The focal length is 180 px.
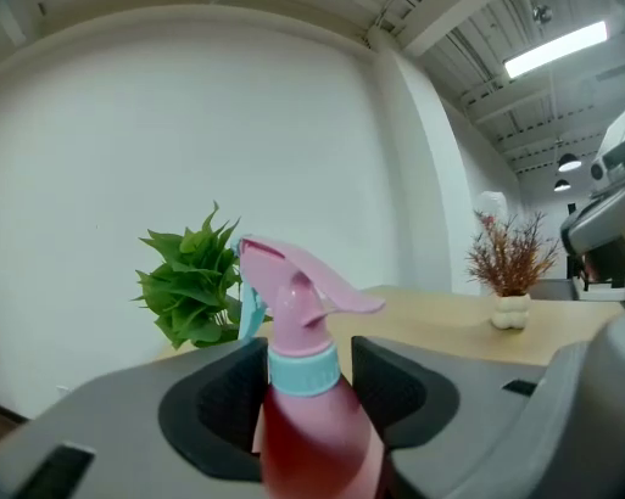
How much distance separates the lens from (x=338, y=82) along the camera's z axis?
3.520 ft

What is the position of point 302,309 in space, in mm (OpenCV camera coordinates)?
(-5, 30, 87)

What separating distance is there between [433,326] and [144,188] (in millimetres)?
1105

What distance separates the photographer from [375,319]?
550 mm

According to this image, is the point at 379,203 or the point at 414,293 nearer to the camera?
the point at 414,293

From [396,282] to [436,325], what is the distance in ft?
2.385

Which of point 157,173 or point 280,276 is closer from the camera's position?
point 280,276

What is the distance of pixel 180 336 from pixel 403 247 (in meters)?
1.291

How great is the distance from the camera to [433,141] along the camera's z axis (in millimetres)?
1079

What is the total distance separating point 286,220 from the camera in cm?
82.8

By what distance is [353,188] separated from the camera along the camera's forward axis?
103.2cm

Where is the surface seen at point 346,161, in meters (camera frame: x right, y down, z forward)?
(0.205, -0.529, 1.027)

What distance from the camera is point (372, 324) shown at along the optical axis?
20.55 inches

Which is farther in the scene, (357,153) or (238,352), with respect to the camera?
(357,153)

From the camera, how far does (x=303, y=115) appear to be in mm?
917

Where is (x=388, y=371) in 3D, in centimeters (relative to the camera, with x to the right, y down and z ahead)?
(3.4, 5.6, 7.1)

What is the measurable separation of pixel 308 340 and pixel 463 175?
180.8cm

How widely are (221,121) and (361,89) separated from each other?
117.2cm

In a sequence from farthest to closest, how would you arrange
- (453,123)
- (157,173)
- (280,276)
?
(453,123) → (157,173) → (280,276)

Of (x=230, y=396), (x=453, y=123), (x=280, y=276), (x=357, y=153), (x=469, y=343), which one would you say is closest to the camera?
(x=230, y=396)

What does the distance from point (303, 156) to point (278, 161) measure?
0.149 m

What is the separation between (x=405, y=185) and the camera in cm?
124.9

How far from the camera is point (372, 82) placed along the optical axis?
1258mm
